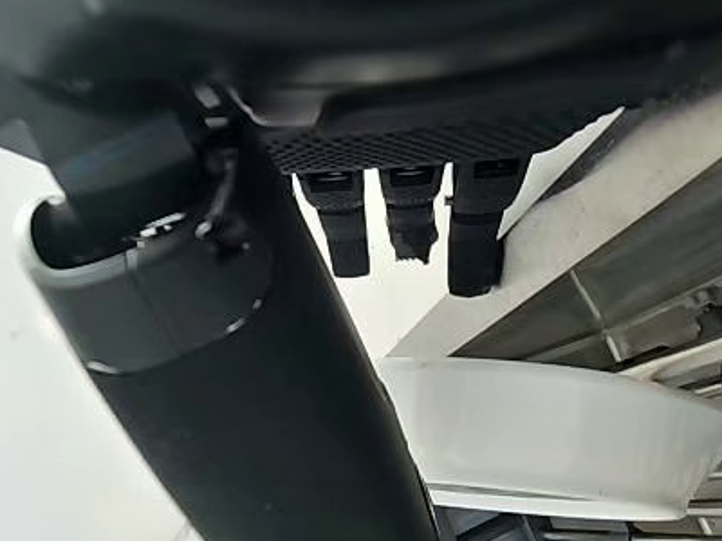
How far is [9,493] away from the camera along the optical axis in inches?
16.68

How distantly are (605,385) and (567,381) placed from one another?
0.40 inches

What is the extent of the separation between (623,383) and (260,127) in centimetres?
11.1

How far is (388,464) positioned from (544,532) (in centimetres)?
32.6

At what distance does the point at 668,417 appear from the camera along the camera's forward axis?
134 mm

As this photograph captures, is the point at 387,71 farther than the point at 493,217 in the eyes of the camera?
No

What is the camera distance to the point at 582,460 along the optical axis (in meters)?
0.13

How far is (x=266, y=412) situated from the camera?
0.06m

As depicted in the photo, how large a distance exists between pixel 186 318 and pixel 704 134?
0.366 ft

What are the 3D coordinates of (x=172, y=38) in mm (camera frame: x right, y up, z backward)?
(-15, 19, -46)

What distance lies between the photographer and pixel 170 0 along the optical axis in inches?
1.70

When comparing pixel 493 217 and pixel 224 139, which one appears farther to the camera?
pixel 493 217

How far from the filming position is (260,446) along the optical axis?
61 mm

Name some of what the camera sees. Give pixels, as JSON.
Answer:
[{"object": "dish", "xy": [571, 440]}]

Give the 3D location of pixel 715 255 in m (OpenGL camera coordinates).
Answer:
(0.096, 0.004, -0.150)

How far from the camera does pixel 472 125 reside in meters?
0.07

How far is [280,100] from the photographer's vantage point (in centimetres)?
5.5
